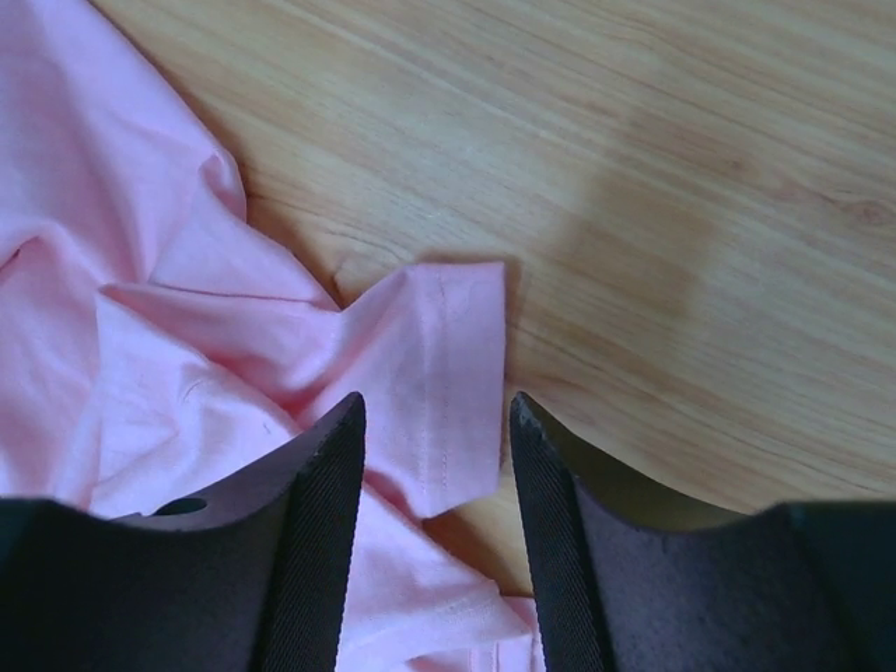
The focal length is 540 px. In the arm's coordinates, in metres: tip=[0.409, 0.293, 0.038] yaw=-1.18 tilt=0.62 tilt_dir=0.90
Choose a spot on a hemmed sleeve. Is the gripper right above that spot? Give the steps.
Hemmed sleeve: pixel (441, 385)
Where the gripper would land: (447, 394)
Gap right in the picture ≈ -0.001 m
Gap up in the picture ≈ 0.002 m
Picture right, in the arm's axes = (cos(yaw), sin(yaw)) = (cos(-1.18), sin(-1.18)) = (0.381, -0.925)
Picture up, in the arm's axes = (-sin(yaw), cos(yaw)) = (0.925, 0.381)
Move = gap right · picture right + gap up · picture up = -0.001 · (0.381, -0.925) + 0.002 · (0.925, 0.381) = (0.001, 0.002) m
Target = tip + move = (0.409, 0.293) + (0.001, 0.002) = (0.410, 0.295) m
Length of the move = √(0.001² + 0.002²) = 0.002 m
Lined up (within 0.02 m)? 0.002 < 0.02, so yes
